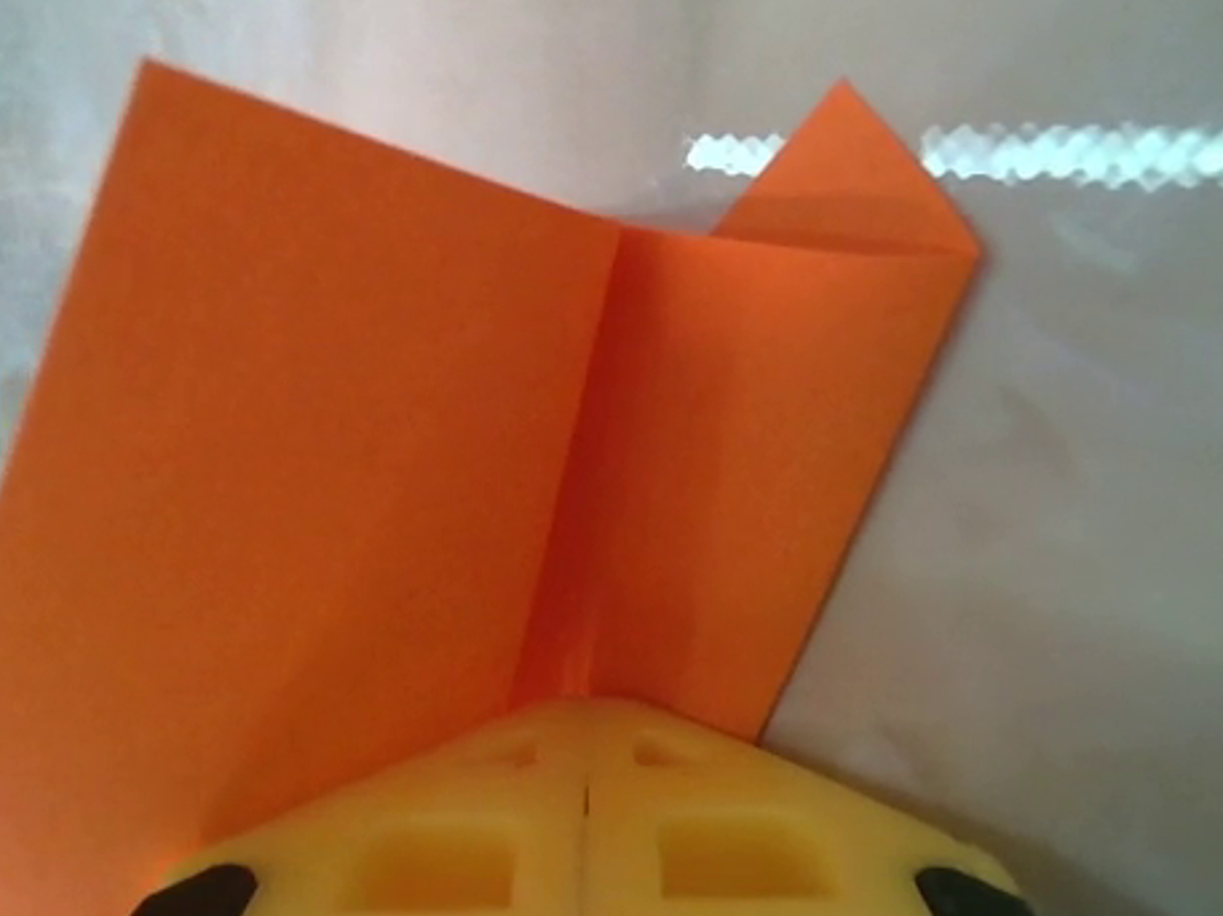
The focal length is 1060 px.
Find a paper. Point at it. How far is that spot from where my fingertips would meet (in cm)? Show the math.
Where the fingertips would meet: pixel (594, 752), depth ~ 9.3 cm
Paper: pixel (405, 448), depth ~ 7.1 cm
Ahead = object depth - fingertip depth = 7.1 - 9.3 = -2.2 cm
Right of the fingertips ~ -1.3 cm
Down from the fingertips ~ -2.9 cm
Total distance = sqrt(ahead**2 + right**2 + down**2) = sqrt((-2.2)**2 + (-1.3)**2 + (-2.9)**2) = 3.9 cm
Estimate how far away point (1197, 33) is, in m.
0.052
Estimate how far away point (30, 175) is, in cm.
15.0
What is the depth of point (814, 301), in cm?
6.8
